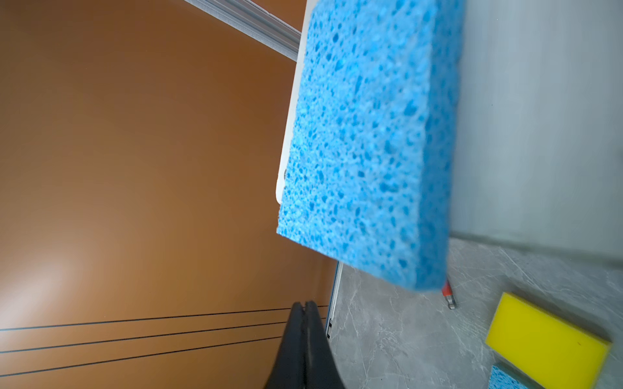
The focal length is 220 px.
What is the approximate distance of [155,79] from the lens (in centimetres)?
42.0

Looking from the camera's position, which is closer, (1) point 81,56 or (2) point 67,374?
(1) point 81,56

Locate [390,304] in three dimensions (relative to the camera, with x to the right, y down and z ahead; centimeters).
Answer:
(17.8, 22.4, 45.0)

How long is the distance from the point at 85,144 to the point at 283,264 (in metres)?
0.461

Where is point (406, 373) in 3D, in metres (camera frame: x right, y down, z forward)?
(0.186, 0.315, 0.398)

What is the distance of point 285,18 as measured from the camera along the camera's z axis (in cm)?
48.2

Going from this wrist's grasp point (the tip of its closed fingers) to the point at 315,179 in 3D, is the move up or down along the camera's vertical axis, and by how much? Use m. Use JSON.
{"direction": "up", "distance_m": 0.054}

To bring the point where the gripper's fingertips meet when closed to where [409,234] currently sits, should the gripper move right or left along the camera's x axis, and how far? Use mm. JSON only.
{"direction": "right", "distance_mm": 26}

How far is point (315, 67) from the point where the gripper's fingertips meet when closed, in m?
0.109

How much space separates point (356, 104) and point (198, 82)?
1.575 ft

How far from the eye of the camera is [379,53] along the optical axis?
7.0cm

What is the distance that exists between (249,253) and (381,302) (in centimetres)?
31.8

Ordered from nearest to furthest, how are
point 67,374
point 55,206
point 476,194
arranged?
point 476,194 → point 55,206 → point 67,374

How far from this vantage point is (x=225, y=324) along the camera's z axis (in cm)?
52.5

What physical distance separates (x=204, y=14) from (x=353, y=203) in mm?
554

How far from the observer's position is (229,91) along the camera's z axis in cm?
48.4

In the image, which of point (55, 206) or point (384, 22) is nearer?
point (384, 22)

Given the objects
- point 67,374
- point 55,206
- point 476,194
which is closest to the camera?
point 476,194

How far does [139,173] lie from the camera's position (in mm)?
420

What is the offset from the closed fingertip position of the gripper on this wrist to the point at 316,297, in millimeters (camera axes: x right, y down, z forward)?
(37, 249, 546)

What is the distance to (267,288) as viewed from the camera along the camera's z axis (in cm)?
56.6

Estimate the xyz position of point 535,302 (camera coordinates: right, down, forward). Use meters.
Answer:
(0.295, 0.136, 0.278)

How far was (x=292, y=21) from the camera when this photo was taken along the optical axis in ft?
1.595

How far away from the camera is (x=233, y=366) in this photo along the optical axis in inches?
21.44

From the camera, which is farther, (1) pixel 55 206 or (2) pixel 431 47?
(1) pixel 55 206

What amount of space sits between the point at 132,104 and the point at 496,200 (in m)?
0.530

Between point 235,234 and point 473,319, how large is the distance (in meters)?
0.464
